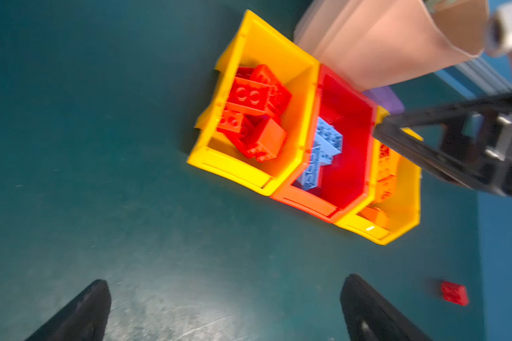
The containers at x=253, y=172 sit 20.0 cm from the gripper's fingertips.
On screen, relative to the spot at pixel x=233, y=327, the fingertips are higher.
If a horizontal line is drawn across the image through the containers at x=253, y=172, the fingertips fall below it.
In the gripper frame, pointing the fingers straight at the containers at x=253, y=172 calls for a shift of 4.1 cm to the right and 6.3 cm down.
